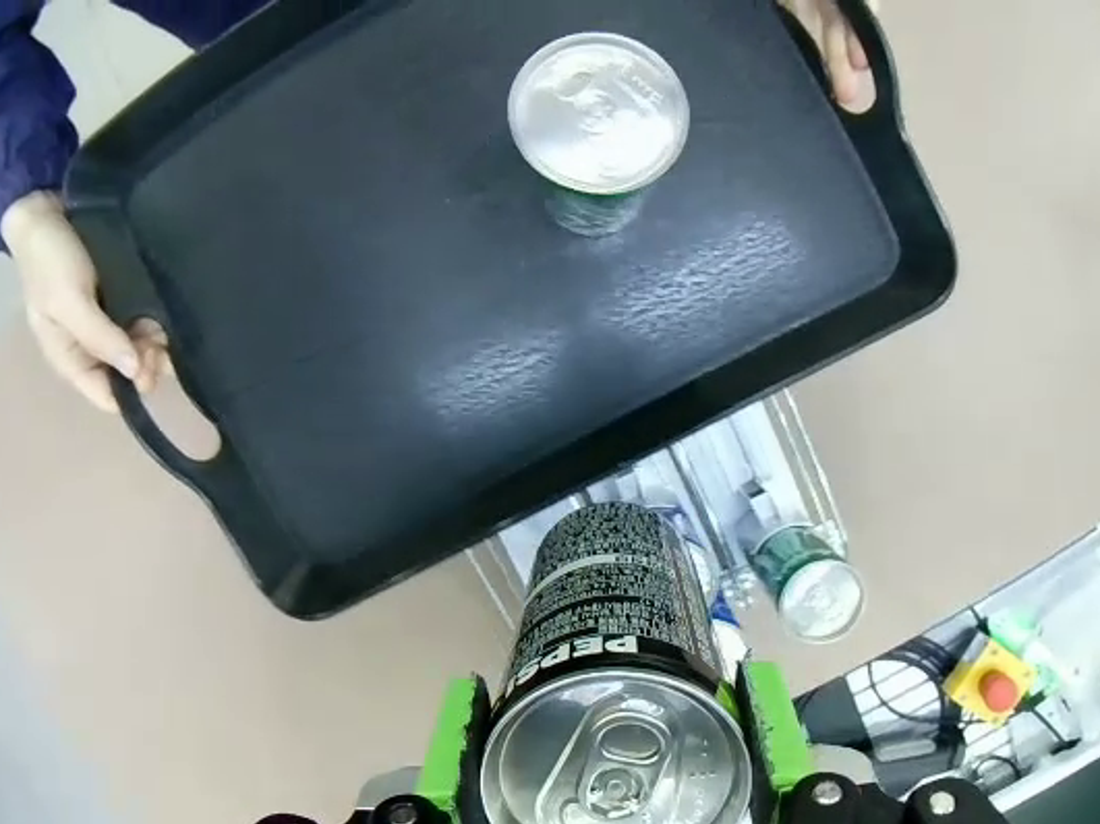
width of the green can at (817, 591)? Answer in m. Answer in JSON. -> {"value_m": 0.047}
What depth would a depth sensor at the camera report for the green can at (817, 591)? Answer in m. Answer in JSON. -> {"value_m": 0.414}
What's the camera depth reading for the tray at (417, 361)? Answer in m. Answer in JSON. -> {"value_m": 0.378}
